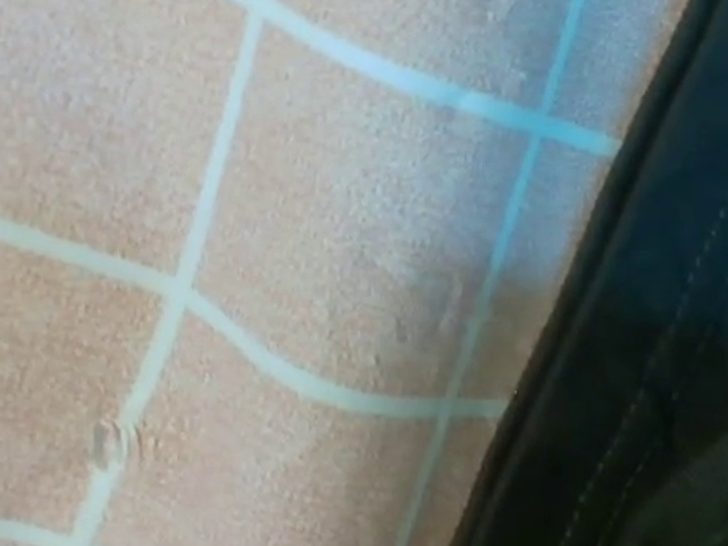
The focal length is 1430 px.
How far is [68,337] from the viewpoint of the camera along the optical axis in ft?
0.639

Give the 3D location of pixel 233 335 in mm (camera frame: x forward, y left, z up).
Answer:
(197, 17, -8)

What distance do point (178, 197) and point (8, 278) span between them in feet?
0.077

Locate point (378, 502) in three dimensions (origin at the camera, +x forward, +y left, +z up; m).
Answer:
(0.203, -0.002, -0.032)

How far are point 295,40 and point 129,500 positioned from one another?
0.066 metres

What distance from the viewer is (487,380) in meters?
0.201

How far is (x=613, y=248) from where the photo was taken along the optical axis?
0.183 m

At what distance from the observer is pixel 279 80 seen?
0.189m

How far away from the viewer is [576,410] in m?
0.186

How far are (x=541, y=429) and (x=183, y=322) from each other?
0.050m

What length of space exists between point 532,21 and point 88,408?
78mm

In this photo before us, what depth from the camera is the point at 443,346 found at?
7.84 inches

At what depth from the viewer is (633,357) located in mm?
182

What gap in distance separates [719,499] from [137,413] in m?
0.078

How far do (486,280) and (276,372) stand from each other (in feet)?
0.102

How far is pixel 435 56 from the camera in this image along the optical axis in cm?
19.0

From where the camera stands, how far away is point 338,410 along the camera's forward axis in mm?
200

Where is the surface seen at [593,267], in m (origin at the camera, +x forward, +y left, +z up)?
(0.192, -0.031, 0.001)
